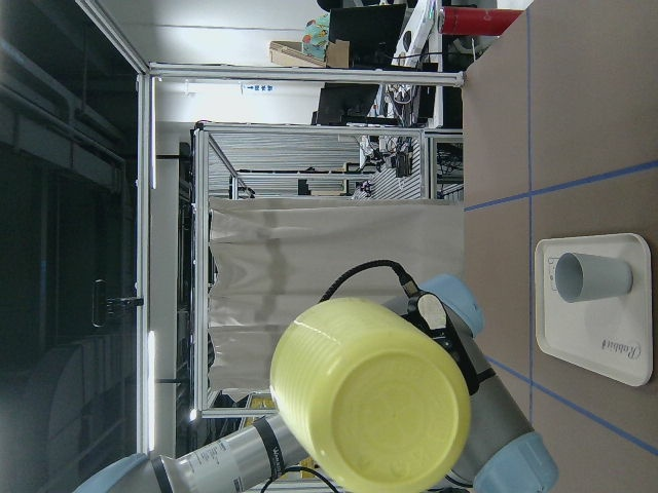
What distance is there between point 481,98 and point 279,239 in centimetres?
99.1

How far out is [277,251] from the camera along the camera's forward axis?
1.952 meters

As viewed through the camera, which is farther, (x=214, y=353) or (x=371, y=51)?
(x=371, y=51)

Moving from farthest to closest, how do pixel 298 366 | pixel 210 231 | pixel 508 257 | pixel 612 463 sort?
1. pixel 210 231
2. pixel 508 257
3. pixel 612 463
4. pixel 298 366

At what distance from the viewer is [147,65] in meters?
1.304

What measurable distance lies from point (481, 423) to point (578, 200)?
0.562 metres

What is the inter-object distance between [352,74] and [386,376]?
1.253 meters

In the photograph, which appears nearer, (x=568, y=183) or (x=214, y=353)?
(x=568, y=183)

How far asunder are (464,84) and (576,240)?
0.728 metres

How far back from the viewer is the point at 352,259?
1.962 meters

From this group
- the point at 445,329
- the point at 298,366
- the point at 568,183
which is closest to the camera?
the point at 298,366

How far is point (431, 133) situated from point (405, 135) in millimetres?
108

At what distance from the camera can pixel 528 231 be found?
1.007m

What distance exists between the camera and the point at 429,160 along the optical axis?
200.1cm

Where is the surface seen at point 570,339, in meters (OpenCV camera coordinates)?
(0.430, 0.170, 0.852)

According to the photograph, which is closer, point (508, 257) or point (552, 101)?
point (552, 101)

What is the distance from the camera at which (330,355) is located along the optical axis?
24.4 centimetres

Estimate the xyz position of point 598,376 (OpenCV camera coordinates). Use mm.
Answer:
(439, 215, 775)

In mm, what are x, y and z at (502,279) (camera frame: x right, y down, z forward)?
(412, 84, 1139)

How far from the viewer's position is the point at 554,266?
90.6 centimetres

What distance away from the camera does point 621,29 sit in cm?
72.0

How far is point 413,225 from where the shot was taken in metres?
1.960

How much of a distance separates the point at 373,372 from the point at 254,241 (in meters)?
1.739
